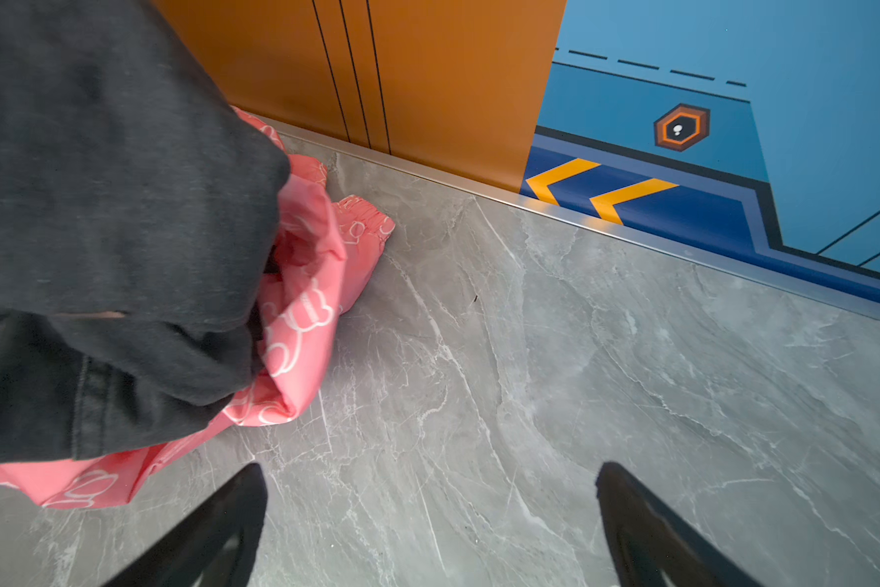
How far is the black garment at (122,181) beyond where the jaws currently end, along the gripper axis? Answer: About 6.9 centimetres.
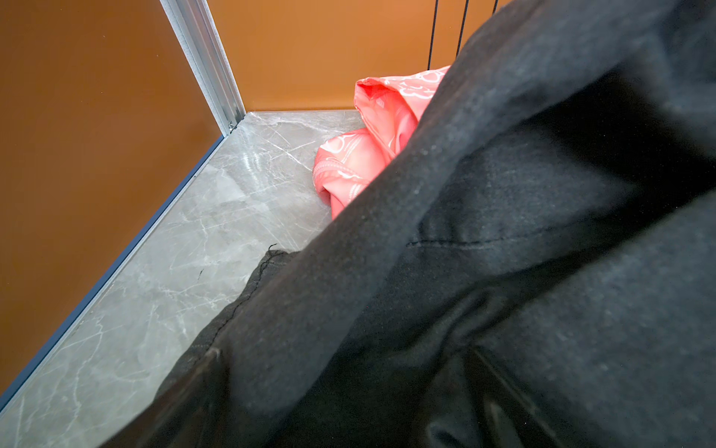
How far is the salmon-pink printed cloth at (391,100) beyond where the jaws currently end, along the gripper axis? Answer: About 16.5 centimetres.
